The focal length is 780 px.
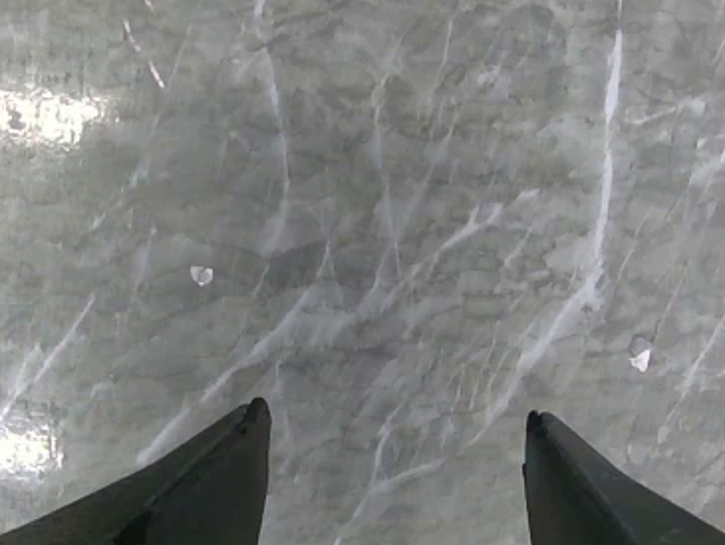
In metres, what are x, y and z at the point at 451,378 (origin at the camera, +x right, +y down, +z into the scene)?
(0.034, 0.040, 0.288)

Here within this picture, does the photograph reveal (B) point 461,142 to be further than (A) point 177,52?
Yes

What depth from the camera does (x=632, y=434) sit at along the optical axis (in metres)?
0.314

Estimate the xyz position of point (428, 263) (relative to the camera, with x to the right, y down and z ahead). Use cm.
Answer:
(2.4, -0.3, 27.9)

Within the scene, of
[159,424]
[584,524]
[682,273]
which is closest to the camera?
[584,524]

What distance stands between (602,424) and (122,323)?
18.9 centimetres

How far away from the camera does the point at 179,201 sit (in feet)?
0.833

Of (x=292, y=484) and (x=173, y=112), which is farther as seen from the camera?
(x=292, y=484)

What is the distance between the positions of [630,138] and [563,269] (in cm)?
5.6

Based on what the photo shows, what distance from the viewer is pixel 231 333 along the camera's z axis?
26.4cm

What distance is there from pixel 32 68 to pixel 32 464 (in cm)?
12.2

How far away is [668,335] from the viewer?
0.311 metres

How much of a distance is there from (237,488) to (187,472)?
0.070ft

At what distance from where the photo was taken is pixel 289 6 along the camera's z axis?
10.01 inches

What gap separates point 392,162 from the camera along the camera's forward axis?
0.886ft

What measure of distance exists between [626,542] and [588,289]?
22.6 centimetres

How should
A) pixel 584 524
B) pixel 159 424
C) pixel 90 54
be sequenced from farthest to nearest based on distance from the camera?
pixel 159 424
pixel 90 54
pixel 584 524

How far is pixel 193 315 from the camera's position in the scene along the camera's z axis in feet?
0.854

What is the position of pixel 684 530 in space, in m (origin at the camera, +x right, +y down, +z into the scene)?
(0.037, 0.030, 0.085)

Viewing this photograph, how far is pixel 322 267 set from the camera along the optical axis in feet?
0.883

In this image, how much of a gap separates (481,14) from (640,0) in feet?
0.211

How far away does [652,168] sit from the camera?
0.298 m

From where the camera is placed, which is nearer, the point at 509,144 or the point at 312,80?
the point at 312,80
